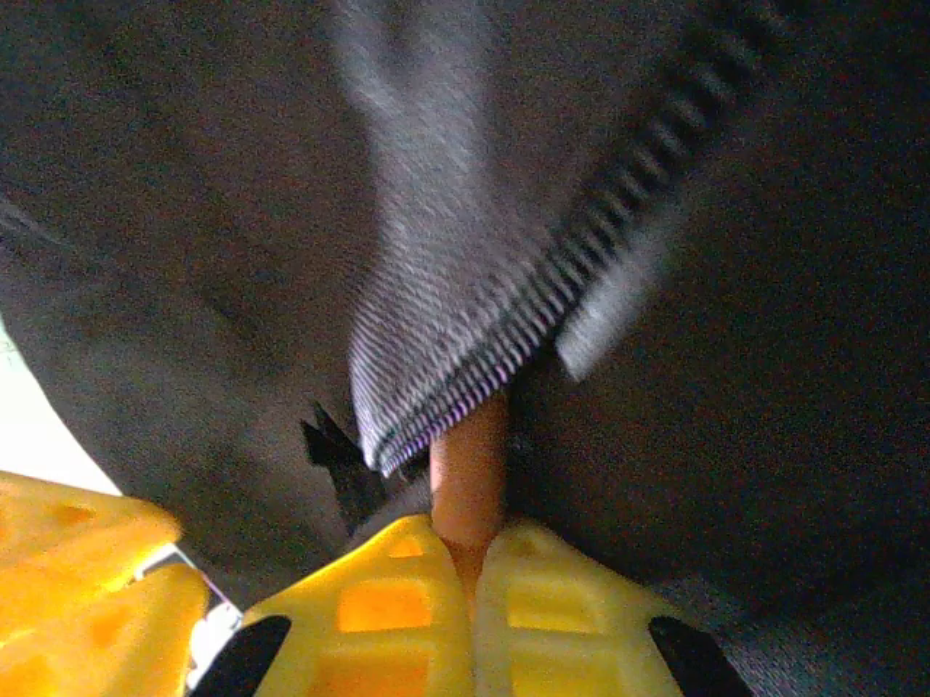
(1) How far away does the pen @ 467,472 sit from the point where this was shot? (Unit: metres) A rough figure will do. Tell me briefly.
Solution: Seen from the camera, the pen @ 467,472 lies at a depth of 0.08 m.
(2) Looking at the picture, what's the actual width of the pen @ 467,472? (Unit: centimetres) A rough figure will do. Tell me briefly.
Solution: The true width of the pen @ 467,472 is 1 cm.
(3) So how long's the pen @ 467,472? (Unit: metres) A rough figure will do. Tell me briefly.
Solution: Measured end to end, the pen @ 467,472 is approximately 0.02 m.
